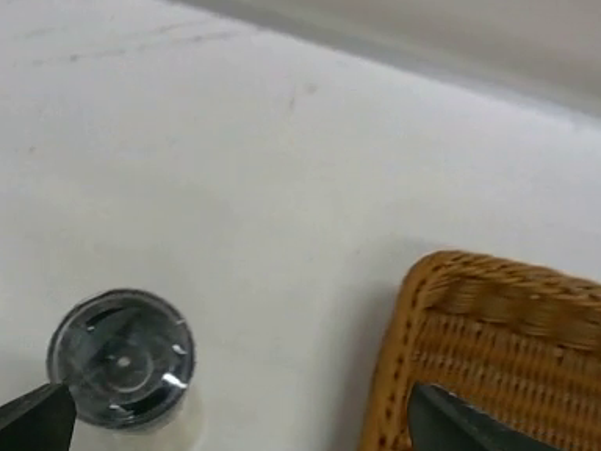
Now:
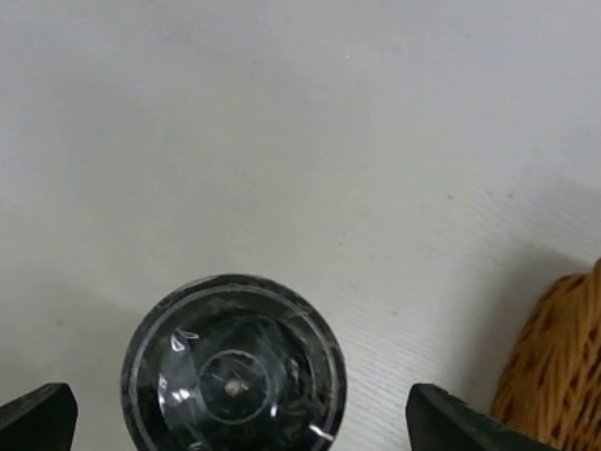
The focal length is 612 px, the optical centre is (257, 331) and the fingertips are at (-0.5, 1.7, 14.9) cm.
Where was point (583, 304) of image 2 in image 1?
[398, 307]
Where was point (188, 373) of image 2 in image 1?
[91, 354]
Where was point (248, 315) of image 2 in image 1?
[125, 309]
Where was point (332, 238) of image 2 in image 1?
[226, 299]
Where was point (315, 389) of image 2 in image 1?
[171, 348]
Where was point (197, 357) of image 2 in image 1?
[96, 342]
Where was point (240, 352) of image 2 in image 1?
[123, 337]
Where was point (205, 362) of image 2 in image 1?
[101, 345]
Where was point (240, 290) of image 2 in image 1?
[120, 297]
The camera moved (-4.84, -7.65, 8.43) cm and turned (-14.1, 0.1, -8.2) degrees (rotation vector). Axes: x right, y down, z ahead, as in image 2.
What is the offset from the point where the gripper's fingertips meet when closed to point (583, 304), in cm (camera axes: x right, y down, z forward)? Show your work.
In image 1: (398, 307)
Lens distortion: small
Corrected for the turn = (398, 307) rotated by (14.1, -0.1, 8.2) degrees = (415, 174)
Shift in x = 415 - 583 = -168 px
Pixels from centre = 415 - 257 = 158 px
Depth = (focal length × move right - pixels from centre × move ahead) / shift = (612 × (-4.84) - 158 × 8.43) / (-168) = (-2962.08 - 1331.94) / (-168) = -4294.02 / (-168) = 25.6 cm
Right of the camera = (x - centre x) × depth / focal length = (583 - 257) × 25.6 / 612 = 13.6 cm
Down from the camera = (y - centre y) × depth / focal length = (304 - 331) × 25.6 / 612 = -1.1 cm
Offset = (right, down, depth) - fingertips = (13.6, -1.1, 25.6) - (-0.5, 1.7, 14.9) = (14.1, -2.8, 10.7) cm
Between the fingers? no
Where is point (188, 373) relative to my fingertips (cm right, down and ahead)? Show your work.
In image 1: (91, 354)
Lens distortion: small
Corrected for the turn = (91, 354) rotated by (14.1, -0.1, 8.2) degrees = (95, 177)
Shift in y = 177 - 373 = -196 px
Pixels from centre = 177 - 331 = -154 px
Depth = (focal length × move down - pixels from centre × move ahead) / shift = (612 × (-7.65) - (-154) × 8.43) / (-196) = (-4681.8 - (-1298.22)) / (-196) = -3383.58 / (-196) = 17.3 cm
Right of the camera = (x - centre x) × depth / focal length = (188 - 257) × 17.3 / 612 = -2.0 cm
Down from the camera = (y - centre y) × depth / focal length = (373 - 331) × 17.3 / 612 = 1.2 cm
Offset = (right, down, depth) - fingertips = (-2.0, 1.2, 17.3) - (-0.5, 1.7, 14.9) = (-1.5, -0.5, 2.4) cm
Between the fingers? no
